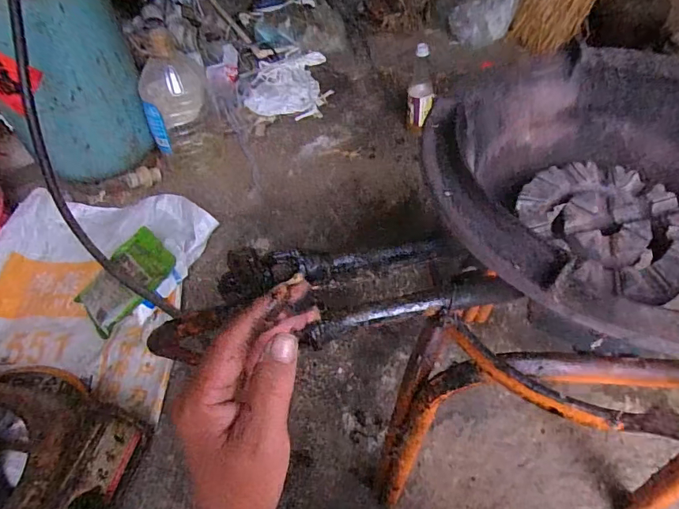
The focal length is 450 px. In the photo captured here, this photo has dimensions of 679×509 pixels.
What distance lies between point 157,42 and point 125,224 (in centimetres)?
42.9

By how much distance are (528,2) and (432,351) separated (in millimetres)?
1627

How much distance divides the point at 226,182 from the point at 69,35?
18.20 inches

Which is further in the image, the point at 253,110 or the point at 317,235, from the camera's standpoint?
the point at 253,110

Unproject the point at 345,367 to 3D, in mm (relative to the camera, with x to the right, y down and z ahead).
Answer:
(10, 209, 827)

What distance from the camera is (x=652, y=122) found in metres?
0.423

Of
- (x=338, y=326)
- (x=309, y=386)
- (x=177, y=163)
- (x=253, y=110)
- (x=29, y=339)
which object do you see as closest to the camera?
(x=338, y=326)

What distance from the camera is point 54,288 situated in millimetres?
967

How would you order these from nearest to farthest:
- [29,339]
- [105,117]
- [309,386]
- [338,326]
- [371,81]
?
[338,326] → [309,386] → [29,339] → [105,117] → [371,81]

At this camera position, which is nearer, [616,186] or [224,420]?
[224,420]

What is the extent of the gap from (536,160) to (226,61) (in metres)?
1.349

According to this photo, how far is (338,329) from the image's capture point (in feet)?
1.132

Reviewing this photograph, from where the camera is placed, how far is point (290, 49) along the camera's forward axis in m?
1.601

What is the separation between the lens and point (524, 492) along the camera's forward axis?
682 millimetres

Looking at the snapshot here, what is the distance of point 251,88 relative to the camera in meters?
1.436

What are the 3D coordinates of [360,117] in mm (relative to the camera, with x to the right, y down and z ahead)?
(64, -426, 1384)

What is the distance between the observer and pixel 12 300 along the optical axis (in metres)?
0.981

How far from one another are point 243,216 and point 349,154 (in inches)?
13.46

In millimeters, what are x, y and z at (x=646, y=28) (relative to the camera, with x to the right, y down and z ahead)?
(1031, -762, 1499)

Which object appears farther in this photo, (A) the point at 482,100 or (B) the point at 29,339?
(B) the point at 29,339

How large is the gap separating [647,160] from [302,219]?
0.768 metres

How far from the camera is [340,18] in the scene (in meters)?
1.785

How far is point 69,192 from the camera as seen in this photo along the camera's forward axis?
3.863 feet
